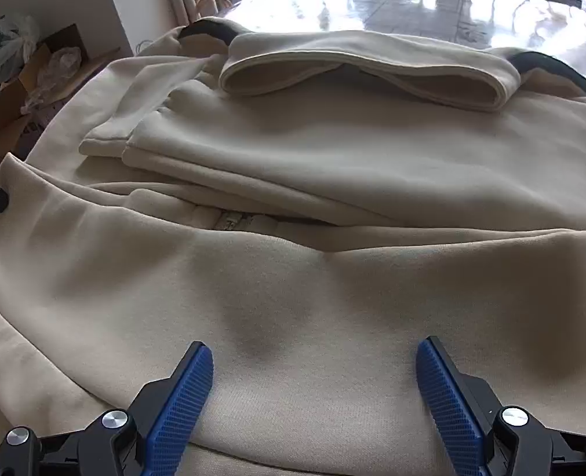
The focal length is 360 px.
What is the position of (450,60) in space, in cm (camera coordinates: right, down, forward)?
(9.6, -11.3, 18.8)

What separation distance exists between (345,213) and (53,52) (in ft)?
4.101

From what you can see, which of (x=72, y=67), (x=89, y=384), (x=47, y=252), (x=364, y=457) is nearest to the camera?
(x=364, y=457)

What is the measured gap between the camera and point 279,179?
154 millimetres

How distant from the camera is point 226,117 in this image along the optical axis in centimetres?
20.8

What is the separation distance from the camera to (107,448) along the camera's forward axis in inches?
2.39

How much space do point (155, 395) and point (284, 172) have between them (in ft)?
0.344

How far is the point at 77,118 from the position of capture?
0.255 metres

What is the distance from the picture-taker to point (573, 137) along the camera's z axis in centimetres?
15.9

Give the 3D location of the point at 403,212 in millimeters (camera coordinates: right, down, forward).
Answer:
(44, -11, 136)

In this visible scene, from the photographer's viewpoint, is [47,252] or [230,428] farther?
[47,252]

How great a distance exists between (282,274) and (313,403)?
5.2 cm

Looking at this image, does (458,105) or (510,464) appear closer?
(510,464)

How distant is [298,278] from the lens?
0.138 m

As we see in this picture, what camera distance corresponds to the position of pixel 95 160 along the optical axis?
0.230 metres

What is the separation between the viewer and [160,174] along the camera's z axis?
0.192 m

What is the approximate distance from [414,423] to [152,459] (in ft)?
0.256

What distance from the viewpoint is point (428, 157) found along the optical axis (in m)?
0.153

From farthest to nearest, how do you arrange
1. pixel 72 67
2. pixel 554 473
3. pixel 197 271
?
pixel 72 67 > pixel 197 271 > pixel 554 473

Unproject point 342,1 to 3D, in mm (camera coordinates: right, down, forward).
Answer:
(59, -317, 396)

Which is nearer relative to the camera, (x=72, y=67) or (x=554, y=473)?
(x=554, y=473)

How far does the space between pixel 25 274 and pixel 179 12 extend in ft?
3.955

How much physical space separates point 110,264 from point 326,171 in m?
0.110
